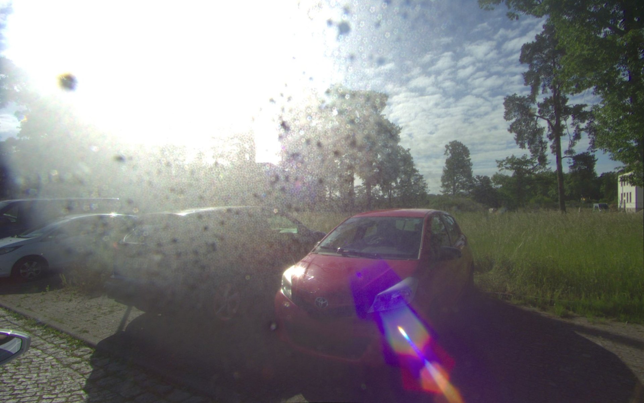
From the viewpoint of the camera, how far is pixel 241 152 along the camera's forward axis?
227ft

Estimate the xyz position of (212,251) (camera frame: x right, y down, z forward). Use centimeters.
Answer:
(-140, 53, 420)

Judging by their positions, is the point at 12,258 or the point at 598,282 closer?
the point at 598,282

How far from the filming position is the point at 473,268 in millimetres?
5547

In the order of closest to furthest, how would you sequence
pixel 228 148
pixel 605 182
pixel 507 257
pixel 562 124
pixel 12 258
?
pixel 507 257 < pixel 12 258 < pixel 605 182 < pixel 562 124 < pixel 228 148

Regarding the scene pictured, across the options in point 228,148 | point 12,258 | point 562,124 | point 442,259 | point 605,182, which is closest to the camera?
point 442,259

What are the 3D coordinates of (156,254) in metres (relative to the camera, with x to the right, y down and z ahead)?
(-2.02, 0.55, 4.01)

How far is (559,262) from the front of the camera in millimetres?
5627

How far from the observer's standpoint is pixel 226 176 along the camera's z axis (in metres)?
72.6

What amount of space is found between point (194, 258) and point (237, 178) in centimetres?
6310

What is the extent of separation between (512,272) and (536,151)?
40.5 metres

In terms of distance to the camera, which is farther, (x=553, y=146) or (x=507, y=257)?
(x=553, y=146)

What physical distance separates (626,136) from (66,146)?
4329cm

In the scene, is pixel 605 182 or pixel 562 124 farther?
pixel 562 124

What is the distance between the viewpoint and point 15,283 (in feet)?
24.0

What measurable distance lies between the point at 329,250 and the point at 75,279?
629cm

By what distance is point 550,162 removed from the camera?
1525 inches

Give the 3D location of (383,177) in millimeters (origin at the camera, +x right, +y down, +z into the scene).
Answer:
(8909, -4303, 48279)

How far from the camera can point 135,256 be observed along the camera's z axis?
422cm

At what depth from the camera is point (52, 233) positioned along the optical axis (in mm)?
8171

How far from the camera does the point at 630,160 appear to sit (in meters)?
21.5

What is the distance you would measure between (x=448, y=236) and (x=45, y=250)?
9.08m

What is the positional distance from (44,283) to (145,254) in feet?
16.4
